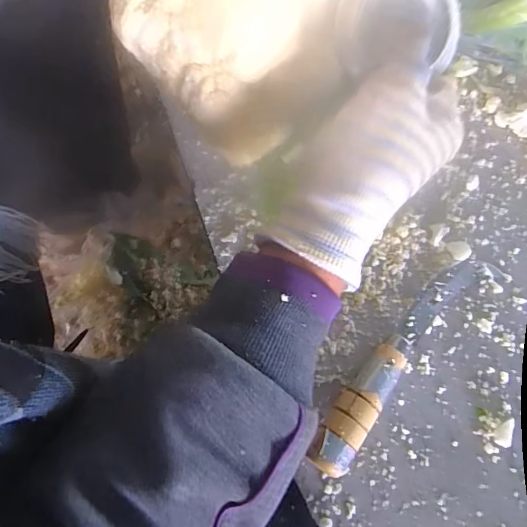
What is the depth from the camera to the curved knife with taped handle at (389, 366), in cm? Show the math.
Edge pixels: (480, 261), (314, 467)
Actual size parallel to the image plane ~ 17.0 cm
Size in the image = sqrt((480 - 314)**2 + (467 - 261)**2) = 265 px
Focal length ~ 440 px
Depth = focal length * actual size / size in the image = 440 * 17.0 / 265 = 28.2 cm
